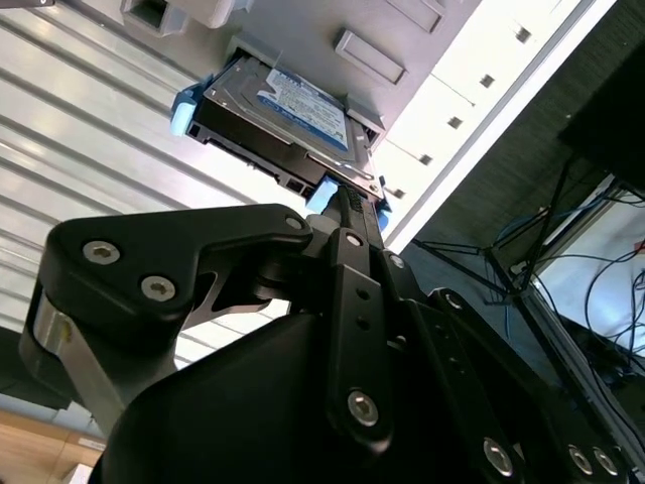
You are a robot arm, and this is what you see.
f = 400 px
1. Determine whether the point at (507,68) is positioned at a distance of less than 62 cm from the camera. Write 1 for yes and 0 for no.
1
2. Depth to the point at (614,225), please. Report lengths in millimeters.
1188 mm
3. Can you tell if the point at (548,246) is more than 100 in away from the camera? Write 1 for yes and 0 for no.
0
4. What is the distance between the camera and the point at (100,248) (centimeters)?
7.5 cm
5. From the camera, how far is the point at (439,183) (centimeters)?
36.9 cm
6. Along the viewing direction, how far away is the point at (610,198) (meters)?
1.011 m
